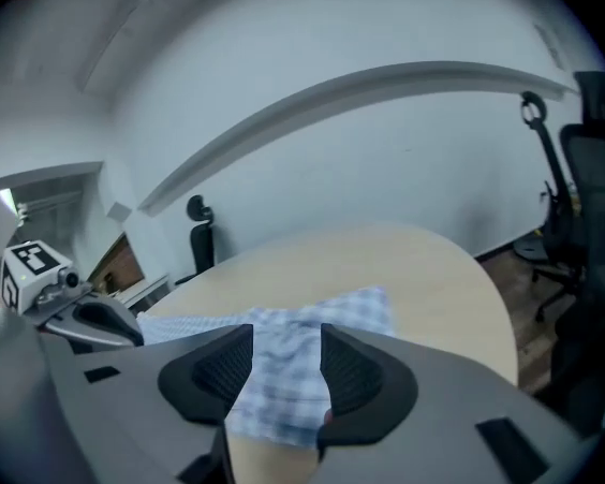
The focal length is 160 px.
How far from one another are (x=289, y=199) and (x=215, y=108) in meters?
0.810

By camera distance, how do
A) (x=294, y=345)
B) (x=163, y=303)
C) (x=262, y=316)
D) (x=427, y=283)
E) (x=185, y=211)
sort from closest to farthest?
(x=294, y=345) → (x=427, y=283) → (x=262, y=316) → (x=163, y=303) → (x=185, y=211)

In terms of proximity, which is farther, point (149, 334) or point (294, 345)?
point (149, 334)

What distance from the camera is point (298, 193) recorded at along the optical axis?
3.482 ft

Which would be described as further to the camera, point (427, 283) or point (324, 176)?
point (324, 176)

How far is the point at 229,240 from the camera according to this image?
1.247 meters

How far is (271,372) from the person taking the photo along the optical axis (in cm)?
15.4

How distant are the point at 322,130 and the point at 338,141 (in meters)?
0.122

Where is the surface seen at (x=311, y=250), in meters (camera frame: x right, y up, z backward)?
(0.029, -0.027, -0.520)

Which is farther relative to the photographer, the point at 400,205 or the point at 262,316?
the point at 400,205

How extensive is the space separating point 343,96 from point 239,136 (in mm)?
744

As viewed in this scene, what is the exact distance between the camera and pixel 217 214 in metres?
1.189

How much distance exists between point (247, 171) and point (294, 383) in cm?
118.9

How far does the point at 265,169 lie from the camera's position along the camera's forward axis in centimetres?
103.7

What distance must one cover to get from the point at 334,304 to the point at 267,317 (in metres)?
0.106

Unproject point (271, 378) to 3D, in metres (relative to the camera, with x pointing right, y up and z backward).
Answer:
(-0.031, -0.151, -0.147)

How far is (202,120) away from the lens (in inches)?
33.23

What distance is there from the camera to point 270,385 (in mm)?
138

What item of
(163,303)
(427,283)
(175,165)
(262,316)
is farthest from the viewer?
(175,165)

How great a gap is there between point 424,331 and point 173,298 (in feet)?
2.454

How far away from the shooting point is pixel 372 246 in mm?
393

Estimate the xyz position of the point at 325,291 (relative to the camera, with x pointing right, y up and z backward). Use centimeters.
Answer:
(4.2, -8.8, -28.5)

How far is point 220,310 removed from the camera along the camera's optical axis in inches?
13.00
